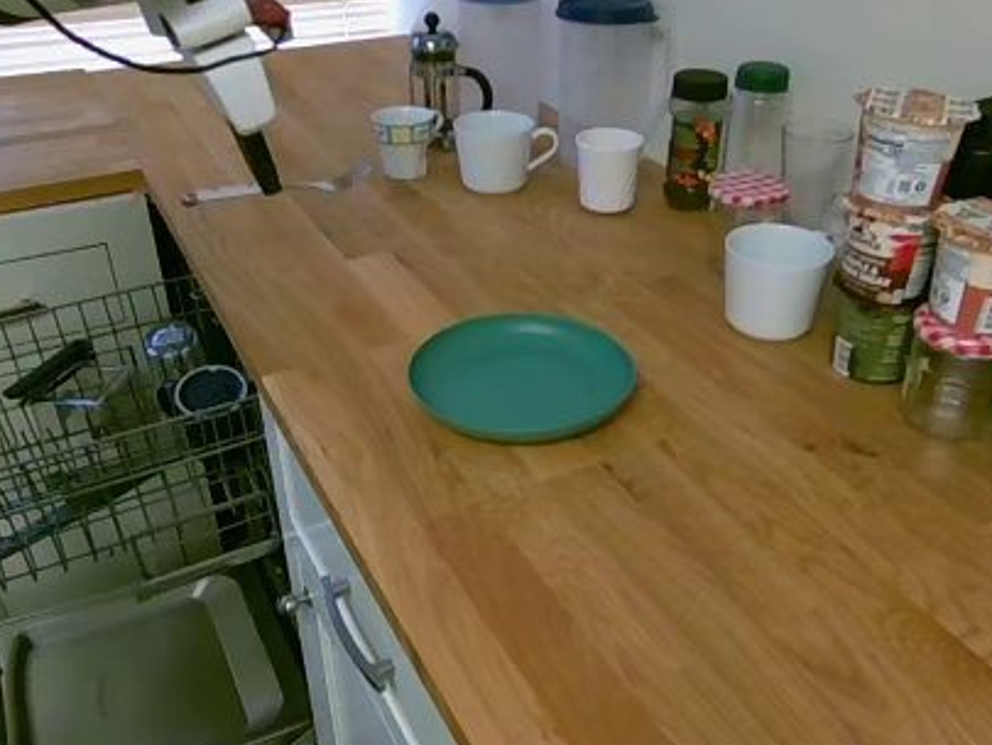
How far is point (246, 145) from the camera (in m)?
0.903
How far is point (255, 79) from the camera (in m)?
0.796
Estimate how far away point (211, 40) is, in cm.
77.4
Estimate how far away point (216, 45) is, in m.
0.780
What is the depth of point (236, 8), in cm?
77.2
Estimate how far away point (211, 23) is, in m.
0.767
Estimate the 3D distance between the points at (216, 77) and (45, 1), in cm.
13.2
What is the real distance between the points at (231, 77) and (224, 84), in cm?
0.9
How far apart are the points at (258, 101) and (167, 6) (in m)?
0.101
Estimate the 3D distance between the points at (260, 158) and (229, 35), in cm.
15.5
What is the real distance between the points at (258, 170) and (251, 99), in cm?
13.3
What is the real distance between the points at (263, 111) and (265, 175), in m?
0.131
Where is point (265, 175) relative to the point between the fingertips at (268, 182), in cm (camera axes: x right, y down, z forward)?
0.2, -0.3, -1.8
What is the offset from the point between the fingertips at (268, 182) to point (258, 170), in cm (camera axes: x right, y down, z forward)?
-0.3, -0.6, -2.6
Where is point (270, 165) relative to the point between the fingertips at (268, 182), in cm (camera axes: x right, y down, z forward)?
0.8, -1.2, -2.3
